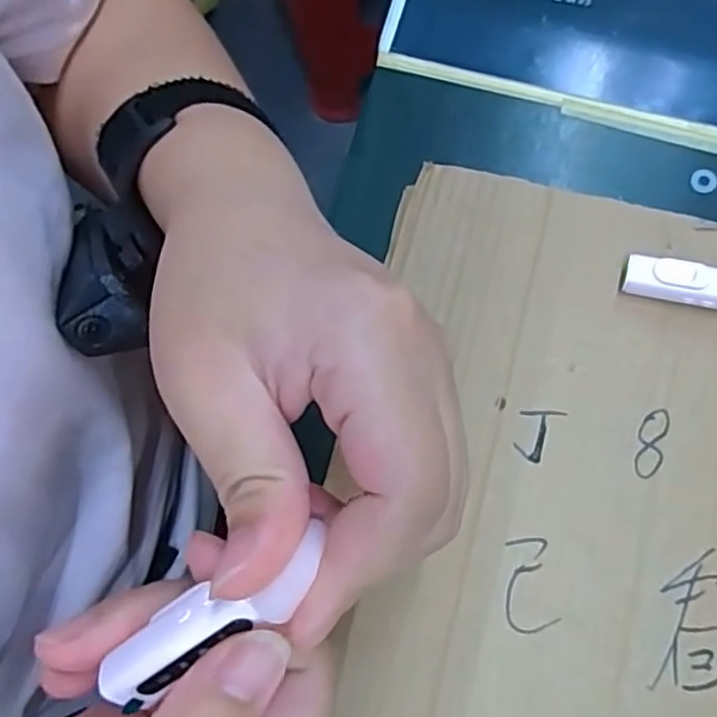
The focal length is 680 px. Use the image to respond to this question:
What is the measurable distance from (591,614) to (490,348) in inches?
4.58

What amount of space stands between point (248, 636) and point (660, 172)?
1.124ft

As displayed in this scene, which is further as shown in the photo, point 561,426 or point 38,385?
point 561,426

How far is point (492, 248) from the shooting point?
0.301 m

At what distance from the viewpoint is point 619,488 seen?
271 millimetres

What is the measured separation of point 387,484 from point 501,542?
150 millimetres

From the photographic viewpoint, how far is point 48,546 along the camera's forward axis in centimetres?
27.7

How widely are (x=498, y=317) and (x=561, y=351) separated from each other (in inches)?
1.22

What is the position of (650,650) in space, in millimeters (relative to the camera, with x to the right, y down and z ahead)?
(115, 115, 252)

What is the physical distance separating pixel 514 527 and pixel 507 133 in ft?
0.779

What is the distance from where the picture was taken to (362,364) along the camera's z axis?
5.55 inches

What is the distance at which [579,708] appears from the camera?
248 millimetres

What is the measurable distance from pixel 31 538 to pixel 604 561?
22.0 cm

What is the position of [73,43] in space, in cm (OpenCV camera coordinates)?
(-10.6, -11.9, 27.8)

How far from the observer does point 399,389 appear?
0.144 metres

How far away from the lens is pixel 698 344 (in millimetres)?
283

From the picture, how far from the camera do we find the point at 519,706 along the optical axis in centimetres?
25.1

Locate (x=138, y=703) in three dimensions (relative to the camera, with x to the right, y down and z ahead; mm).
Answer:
(-50, 81, 162)

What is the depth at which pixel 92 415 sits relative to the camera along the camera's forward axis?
0.271m
